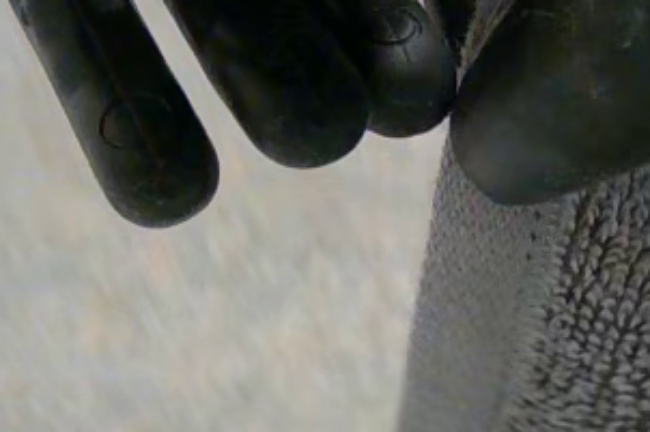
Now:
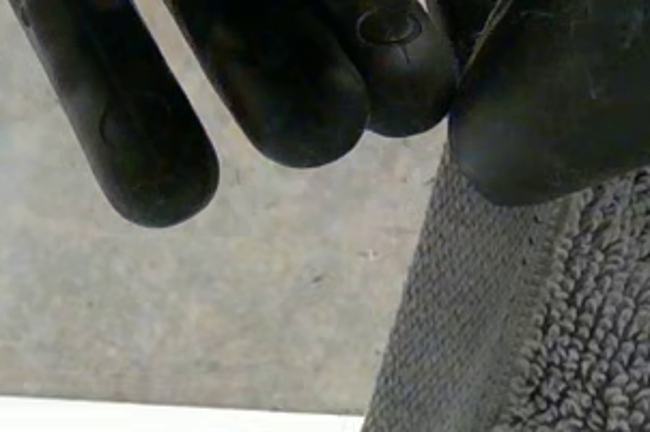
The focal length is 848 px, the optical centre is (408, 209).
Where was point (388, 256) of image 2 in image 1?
[314, 362]
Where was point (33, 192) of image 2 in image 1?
out of view
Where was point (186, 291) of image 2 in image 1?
[109, 422]
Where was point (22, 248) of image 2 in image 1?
out of view
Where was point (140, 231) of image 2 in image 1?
[56, 368]
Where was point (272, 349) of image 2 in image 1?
out of view
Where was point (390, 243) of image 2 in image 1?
[315, 349]
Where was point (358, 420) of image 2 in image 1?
out of view
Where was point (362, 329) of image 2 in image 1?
out of view
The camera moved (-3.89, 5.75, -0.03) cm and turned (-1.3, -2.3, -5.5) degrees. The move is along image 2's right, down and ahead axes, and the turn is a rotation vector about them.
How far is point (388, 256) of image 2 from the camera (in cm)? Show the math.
Same point in image 1: (314, 362)
Lens distortion: small
Corrected for the turn = (314, 362) rotated by (1.3, 2.3, 5.5) degrees = (335, 334)
Shift in y = 334 - 256 = 78 px
Pixels from centre = 334 - 209 = 125 px
Depth = (focal length × move down - pixels from centre × move ahead) / shift = (848 × 5.75 - 125 × (-0.03)) / 78 = (4876 - (-3.75)) / 78 = 4879.75 / 78 = 62.6 cm
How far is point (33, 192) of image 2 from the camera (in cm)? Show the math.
Same point in image 1: out of view, so can't triangulate
Estimated depth ≈ 55.8 cm
